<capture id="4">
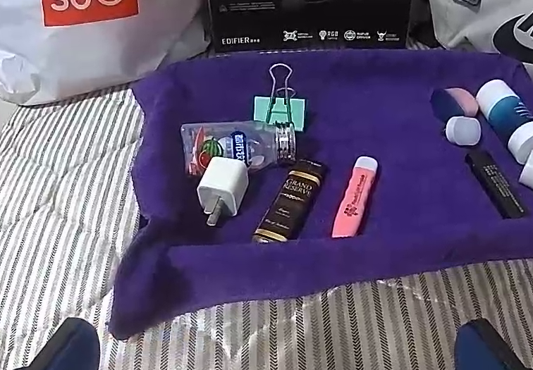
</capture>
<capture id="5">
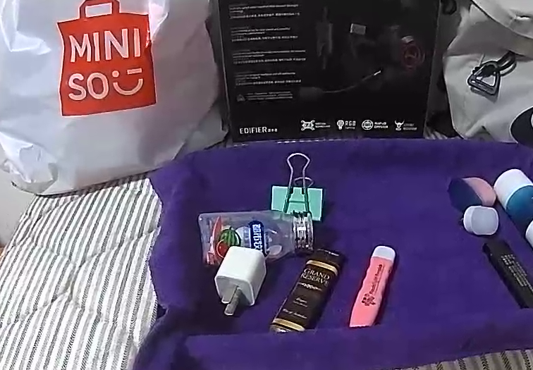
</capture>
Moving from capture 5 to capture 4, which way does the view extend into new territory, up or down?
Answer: down
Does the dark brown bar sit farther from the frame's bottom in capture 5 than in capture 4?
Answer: no
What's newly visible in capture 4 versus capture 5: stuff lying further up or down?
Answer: down
